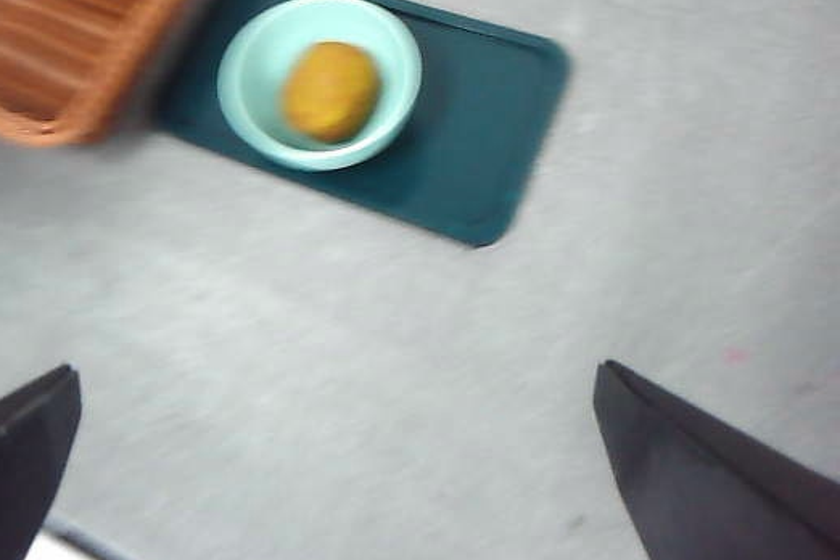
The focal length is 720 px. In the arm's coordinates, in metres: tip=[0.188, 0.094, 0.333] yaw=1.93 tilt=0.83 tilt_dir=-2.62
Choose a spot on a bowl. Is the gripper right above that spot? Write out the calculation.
Bowl: at (258, 82)
Going straight down, the gripper lands at: (430, 504)
Offset right in the picture ≈ -0.099 m
Offset up in the picture ≈ 0.257 m
Picture right, in the arm's axes = (cos(yaw), sin(yaw)) = (cos(1.93), sin(1.93)) = (-0.352, 0.936)
Picture up, in the arm's axes = (-sin(yaw), cos(yaw)) = (-0.936, -0.352)
Move = offset right × picture right + offset up × picture up = -0.099 × (-0.352, 0.936) + 0.257 × (-0.936, -0.352) = (-0.206, -0.183) m
Target = tip + move = (0.188, 0.094) + (-0.206, -0.183) = (-0.018, -0.089) m
Distance to move = √((-0.206)² + (-0.183)²) = 0.276 m
Lined up (within 0.02 m)? 0.276 ≥ 0.02, so no
